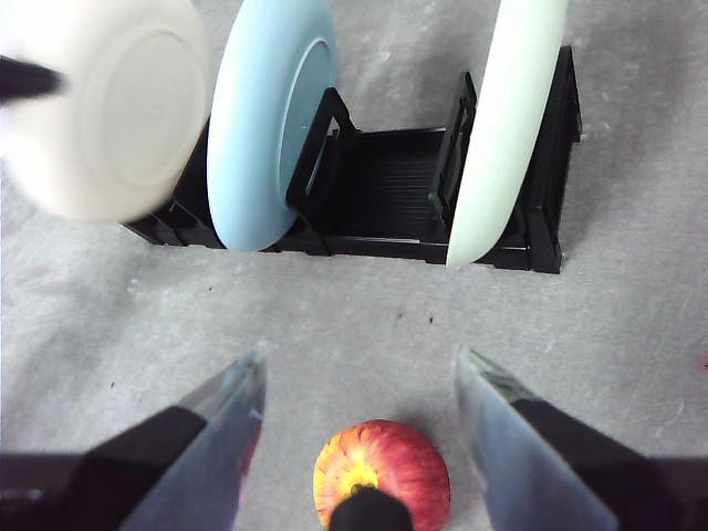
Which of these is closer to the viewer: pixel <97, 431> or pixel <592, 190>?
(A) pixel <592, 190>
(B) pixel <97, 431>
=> A
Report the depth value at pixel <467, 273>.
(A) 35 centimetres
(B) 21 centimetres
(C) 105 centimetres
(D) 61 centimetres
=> A
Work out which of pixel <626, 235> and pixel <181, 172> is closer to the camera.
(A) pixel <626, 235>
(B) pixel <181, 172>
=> A
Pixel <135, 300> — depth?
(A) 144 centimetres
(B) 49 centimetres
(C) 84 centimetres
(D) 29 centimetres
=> B
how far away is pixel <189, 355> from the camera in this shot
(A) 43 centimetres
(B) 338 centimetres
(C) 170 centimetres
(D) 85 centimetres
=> A
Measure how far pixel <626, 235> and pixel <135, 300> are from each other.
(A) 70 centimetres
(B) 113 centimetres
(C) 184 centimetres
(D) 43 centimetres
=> D
